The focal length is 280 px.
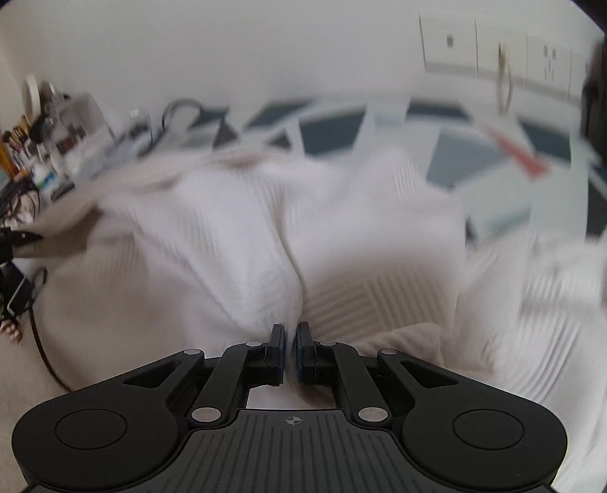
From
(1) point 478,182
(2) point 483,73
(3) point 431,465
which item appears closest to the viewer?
(3) point 431,465

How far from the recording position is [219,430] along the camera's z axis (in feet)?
0.167

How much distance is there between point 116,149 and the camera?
2.083ft

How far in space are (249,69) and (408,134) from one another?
334 mm

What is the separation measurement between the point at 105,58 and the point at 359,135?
0.721 m

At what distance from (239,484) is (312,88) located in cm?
53.6

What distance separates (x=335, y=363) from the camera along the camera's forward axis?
86mm

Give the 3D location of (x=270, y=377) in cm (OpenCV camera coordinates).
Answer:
(-0.7, 3.9, 9.0)

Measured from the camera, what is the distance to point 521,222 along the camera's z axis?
195mm

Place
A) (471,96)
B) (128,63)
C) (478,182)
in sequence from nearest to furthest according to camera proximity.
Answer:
(478,182), (471,96), (128,63)

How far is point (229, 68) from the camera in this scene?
1.507ft

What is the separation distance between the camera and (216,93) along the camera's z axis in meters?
0.522

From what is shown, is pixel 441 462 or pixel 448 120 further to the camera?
pixel 448 120

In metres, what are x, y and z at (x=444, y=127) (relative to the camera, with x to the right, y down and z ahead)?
(0.208, -0.181, 0.312)

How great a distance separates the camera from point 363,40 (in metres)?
0.332

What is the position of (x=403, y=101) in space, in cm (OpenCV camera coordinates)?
(18.2, -25.8, 37.9)

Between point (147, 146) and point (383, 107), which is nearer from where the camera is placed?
point (383, 107)

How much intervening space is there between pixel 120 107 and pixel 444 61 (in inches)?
32.41

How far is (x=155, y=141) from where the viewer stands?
57.6 centimetres

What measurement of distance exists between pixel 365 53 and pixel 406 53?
6.7 centimetres

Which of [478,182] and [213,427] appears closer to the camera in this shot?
[213,427]

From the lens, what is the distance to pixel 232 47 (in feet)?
1.368

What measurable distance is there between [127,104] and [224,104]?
1.145 feet
